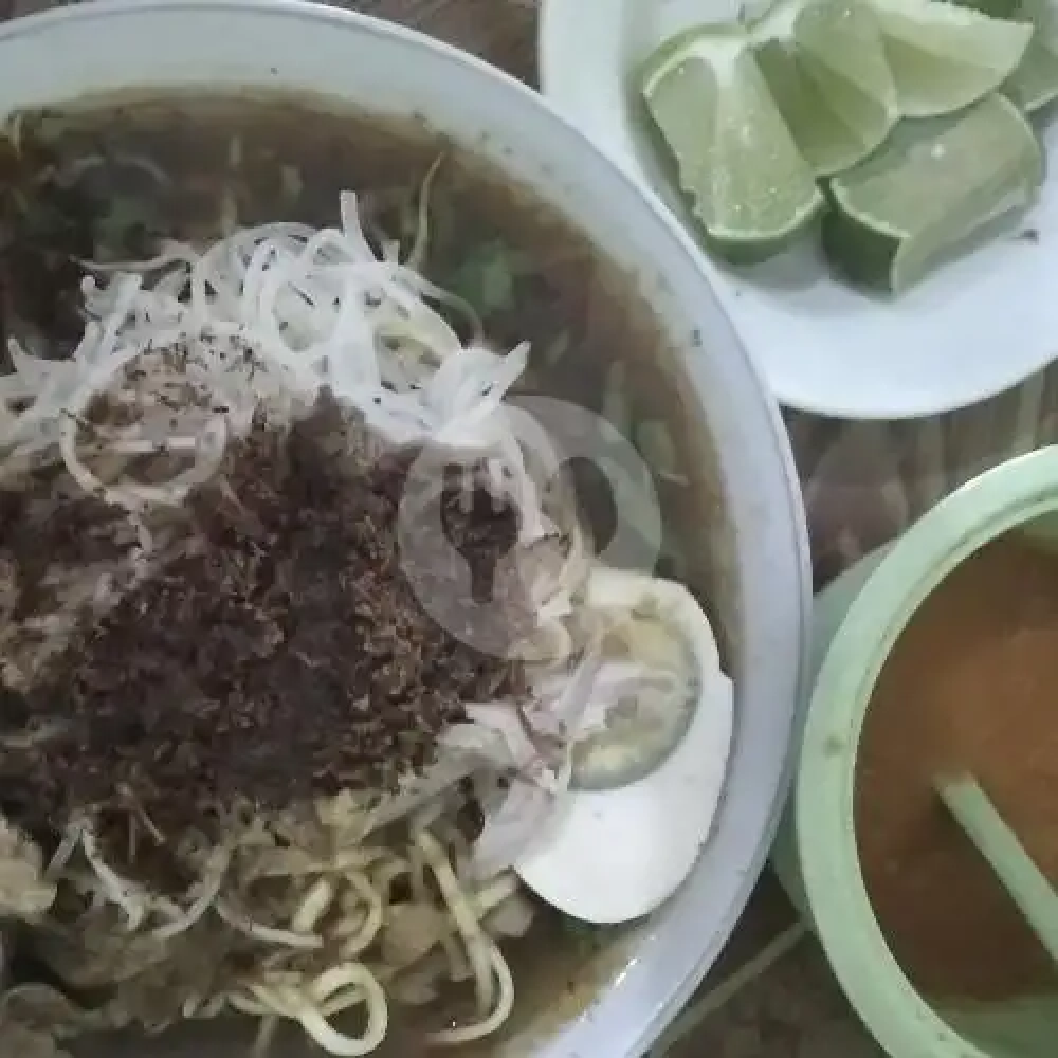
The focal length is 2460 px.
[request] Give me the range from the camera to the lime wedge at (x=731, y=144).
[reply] 39.8cm
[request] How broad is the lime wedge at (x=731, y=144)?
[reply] 1.9cm
